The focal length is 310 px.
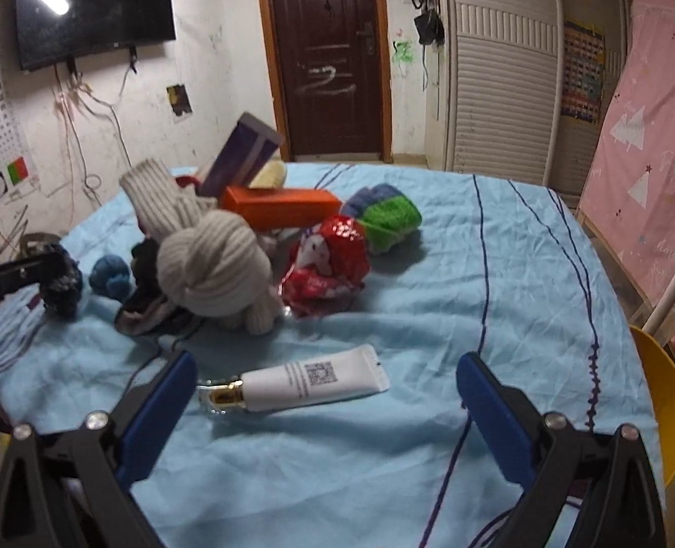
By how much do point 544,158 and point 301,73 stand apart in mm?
1851

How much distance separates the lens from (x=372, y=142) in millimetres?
2345

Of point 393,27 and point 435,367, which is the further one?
point 393,27

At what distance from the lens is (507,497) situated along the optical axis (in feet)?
0.298

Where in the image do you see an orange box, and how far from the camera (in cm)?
(282, 204), 21.3 cm

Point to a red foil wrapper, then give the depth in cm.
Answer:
(328, 268), 17.8 cm

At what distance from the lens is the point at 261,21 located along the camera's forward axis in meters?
1.696

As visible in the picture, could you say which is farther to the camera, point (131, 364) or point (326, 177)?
point (326, 177)

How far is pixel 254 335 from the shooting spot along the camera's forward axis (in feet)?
0.552

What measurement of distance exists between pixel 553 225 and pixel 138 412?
0.325 meters

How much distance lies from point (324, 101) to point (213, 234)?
2.416 meters

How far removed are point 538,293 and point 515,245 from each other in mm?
56

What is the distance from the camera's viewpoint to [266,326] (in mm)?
167

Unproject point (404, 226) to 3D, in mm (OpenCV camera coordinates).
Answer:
(47, -33, 213)

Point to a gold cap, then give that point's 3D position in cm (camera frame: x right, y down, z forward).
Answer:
[227, 394], at (-4.9, 5.4, 12.6)

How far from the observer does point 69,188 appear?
2.557ft

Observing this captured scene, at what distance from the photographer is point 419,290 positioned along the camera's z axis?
0.631ft

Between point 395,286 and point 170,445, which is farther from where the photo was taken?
point 395,286

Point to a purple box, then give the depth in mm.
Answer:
(244, 153), 213 mm

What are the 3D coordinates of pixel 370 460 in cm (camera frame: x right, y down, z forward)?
(1.4, 7.7, 11.3)

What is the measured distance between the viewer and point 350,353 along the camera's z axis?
0.156 m
